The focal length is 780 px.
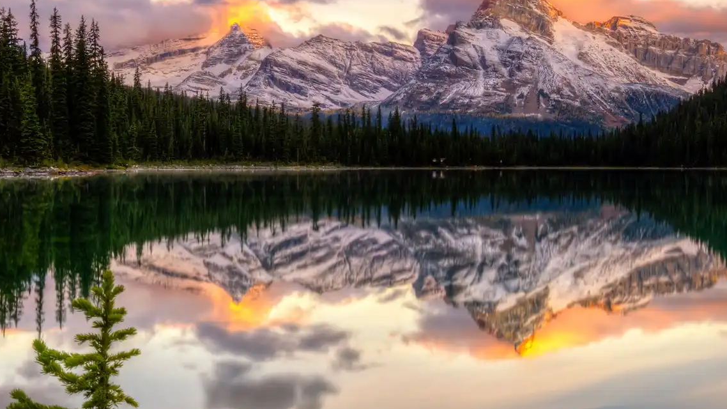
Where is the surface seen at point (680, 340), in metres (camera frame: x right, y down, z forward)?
(8.52, 3.67, 21.06)

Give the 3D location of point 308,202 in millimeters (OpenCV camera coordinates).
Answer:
(-5106, -183, 72244)

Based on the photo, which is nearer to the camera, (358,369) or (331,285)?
(358,369)

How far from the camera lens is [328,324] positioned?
73.2 feet

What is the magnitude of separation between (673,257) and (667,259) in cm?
75

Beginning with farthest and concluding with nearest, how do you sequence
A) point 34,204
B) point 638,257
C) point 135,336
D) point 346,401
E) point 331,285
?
1. point 34,204
2. point 638,257
3. point 331,285
4. point 135,336
5. point 346,401

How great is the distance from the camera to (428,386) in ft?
52.3

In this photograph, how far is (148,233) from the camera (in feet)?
140

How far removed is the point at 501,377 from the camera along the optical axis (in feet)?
54.0

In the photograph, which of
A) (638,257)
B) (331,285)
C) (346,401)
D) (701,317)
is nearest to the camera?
(346,401)

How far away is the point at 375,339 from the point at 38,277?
44.4ft

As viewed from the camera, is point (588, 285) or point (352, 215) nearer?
point (588, 285)

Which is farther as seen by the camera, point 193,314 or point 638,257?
point 638,257

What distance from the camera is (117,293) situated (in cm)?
786

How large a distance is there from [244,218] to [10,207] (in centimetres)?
1555

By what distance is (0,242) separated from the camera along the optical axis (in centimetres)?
3490

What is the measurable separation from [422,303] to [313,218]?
3045 cm

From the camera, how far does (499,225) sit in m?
55.7

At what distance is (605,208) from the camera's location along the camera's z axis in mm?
71151

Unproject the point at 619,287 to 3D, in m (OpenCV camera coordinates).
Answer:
(9.73, 3.18, 29.67)

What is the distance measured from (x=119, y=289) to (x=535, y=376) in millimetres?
11328

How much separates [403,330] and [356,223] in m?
32.2

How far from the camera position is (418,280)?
1227 inches
